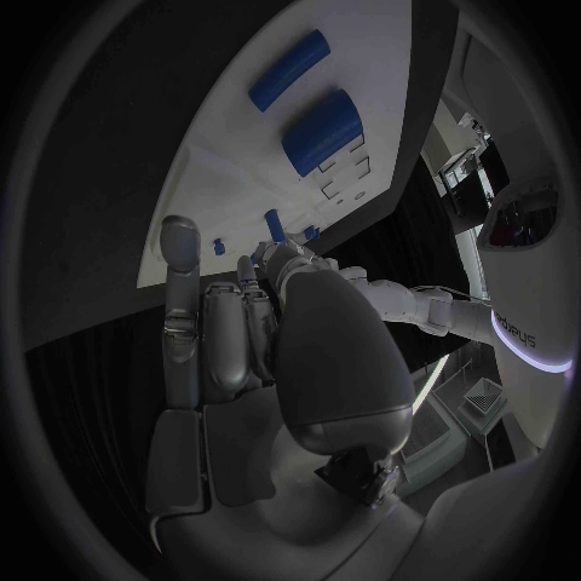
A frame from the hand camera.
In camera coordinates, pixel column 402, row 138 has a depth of 16.1 cm.
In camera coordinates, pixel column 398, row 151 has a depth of 19.0 cm.
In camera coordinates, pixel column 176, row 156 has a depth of 8.1 cm.
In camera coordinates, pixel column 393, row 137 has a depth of 15.3 cm.
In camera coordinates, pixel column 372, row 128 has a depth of 13.0 cm.
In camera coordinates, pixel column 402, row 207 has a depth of 115.2 cm.
